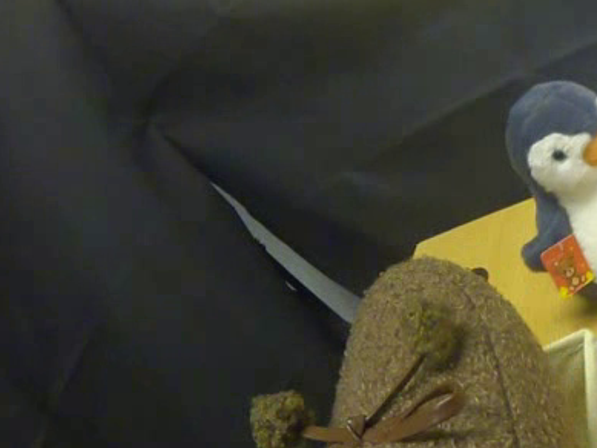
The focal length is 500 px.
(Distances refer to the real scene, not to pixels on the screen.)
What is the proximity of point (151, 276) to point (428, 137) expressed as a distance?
20.84 inches

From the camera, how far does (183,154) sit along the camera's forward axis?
3.250 ft

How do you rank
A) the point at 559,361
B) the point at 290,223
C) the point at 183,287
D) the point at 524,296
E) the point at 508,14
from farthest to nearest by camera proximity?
the point at 290,223
the point at 183,287
the point at 508,14
the point at 524,296
the point at 559,361

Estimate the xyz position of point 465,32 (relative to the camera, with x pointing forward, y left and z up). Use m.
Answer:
(0.658, -0.204, 0.320)

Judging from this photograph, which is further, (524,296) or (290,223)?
(290,223)

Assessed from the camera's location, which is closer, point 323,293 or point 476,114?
point 476,114

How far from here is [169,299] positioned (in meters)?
0.852

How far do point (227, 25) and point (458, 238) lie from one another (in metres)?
0.567

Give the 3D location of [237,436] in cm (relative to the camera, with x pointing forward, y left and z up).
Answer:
(80.2, 13.8, -39.0)

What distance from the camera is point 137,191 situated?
894mm

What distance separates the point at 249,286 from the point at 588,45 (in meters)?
0.721

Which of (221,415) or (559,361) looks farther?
(221,415)

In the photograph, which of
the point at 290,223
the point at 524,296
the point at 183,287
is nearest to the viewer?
the point at 524,296

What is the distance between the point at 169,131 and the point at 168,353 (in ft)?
1.504

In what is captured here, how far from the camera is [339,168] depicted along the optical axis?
0.888m

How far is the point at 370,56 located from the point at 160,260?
0.502 m

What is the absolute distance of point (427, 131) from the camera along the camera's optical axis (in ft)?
2.561

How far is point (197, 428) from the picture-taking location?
0.778 metres

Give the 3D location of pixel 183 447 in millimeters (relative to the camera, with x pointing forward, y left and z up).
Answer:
(751, 229, -382)

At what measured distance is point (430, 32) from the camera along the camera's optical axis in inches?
26.83

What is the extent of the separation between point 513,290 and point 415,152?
36.0 cm

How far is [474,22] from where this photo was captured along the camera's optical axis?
643 millimetres

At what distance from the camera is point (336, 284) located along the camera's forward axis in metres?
1.082
